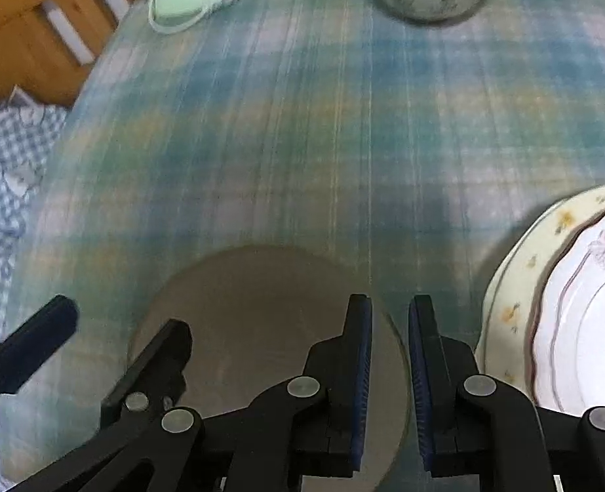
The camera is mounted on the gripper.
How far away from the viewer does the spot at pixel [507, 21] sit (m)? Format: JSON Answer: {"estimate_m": 0.300}
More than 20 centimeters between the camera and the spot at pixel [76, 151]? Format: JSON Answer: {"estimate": true}
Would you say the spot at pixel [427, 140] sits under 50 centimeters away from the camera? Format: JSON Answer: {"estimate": true}
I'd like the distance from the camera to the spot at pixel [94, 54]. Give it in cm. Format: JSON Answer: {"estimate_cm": 69.4}
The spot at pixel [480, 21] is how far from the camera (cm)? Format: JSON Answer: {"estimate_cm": 30.7}
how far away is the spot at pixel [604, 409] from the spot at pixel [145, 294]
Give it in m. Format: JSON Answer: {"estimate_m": 0.282}
